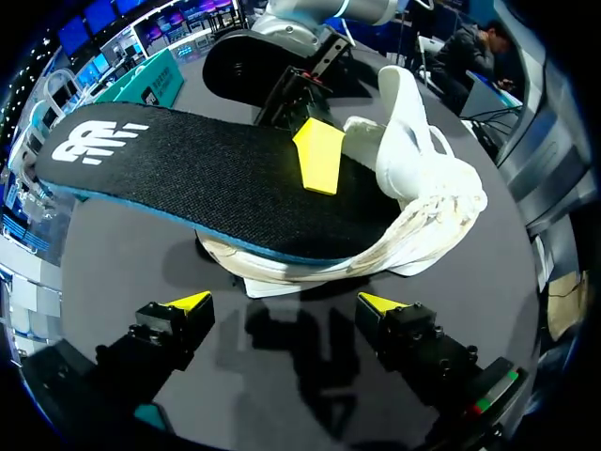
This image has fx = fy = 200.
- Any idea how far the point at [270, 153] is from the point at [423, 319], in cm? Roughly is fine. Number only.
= 11
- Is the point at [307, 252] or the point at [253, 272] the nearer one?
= point at [307, 252]
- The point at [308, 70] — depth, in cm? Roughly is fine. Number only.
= 12
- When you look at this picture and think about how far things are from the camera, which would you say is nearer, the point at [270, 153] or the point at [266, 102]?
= point at [270, 153]
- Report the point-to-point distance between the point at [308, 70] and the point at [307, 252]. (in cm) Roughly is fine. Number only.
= 14
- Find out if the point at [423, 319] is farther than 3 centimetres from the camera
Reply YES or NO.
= YES.
